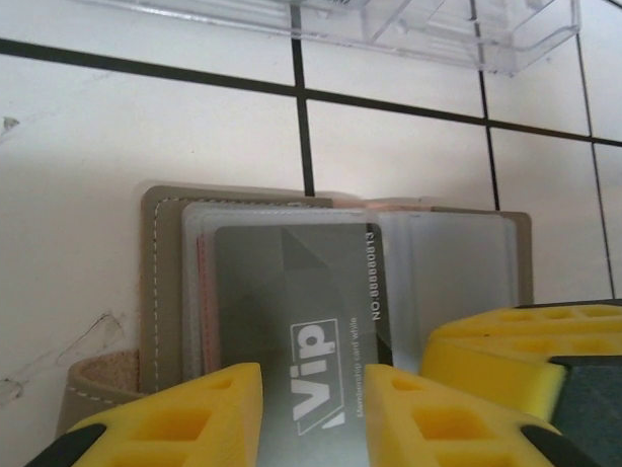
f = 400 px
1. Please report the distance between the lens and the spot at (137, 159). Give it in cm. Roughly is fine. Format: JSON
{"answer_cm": 10}
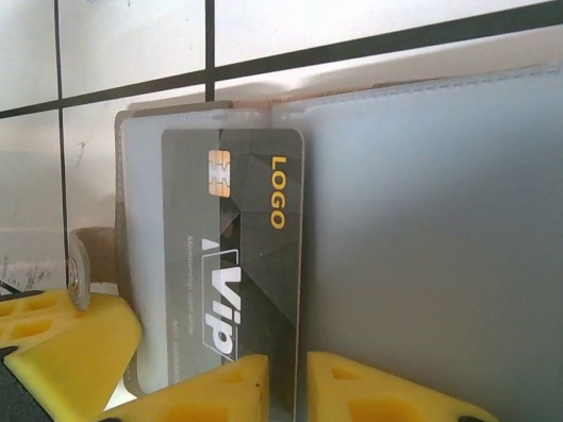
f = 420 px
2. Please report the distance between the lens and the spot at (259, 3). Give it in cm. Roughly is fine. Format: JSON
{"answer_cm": 11}
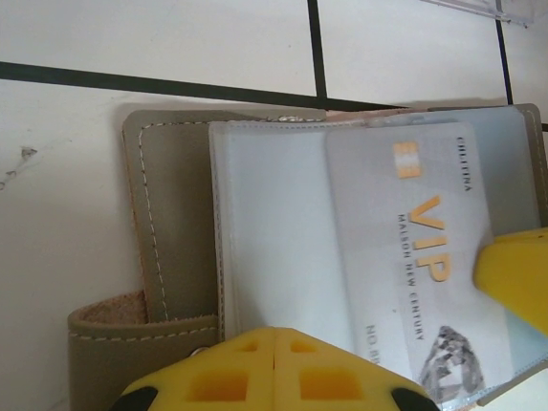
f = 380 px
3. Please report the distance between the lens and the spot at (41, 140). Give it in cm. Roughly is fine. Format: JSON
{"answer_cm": 8}
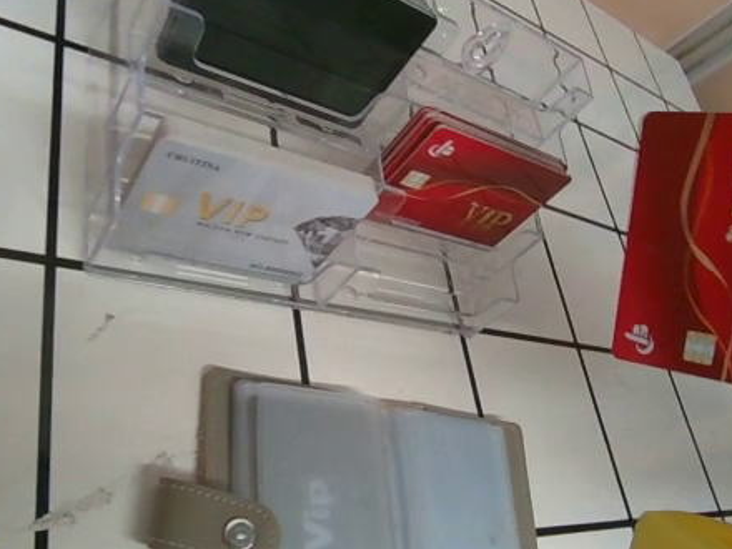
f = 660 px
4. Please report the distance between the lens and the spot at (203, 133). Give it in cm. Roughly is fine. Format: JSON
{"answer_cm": 20}
